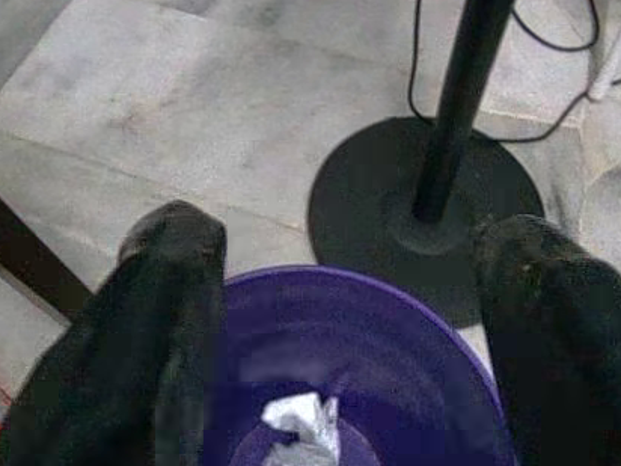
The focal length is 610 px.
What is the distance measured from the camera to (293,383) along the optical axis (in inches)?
23.41

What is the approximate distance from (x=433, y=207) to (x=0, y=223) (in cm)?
45.1

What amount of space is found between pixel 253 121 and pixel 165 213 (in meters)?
0.754

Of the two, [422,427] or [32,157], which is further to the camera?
[32,157]

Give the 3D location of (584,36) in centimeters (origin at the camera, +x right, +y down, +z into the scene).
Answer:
(39.2, -28.2, 87.7)

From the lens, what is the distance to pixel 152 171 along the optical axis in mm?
806

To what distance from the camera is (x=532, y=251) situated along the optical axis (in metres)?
0.084

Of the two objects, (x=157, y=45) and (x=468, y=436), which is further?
(x=157, y=45)

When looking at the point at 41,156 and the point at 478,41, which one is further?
the point at 41,156

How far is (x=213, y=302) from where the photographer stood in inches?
3.42

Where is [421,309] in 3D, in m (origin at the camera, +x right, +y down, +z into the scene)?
(0.072, 0.050, 0.407)

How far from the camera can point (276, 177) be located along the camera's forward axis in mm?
796

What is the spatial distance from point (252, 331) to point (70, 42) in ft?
2.065

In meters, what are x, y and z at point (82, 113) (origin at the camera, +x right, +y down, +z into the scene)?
(-0.319, -0.166, 0.846)

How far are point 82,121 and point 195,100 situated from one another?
0.159 m

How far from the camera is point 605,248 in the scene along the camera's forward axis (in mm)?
748

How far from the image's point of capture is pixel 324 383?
23.33 inches

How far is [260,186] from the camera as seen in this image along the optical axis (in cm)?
79.1

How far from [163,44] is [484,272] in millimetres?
878

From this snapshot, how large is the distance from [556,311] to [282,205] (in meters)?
0.711

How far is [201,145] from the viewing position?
819mm
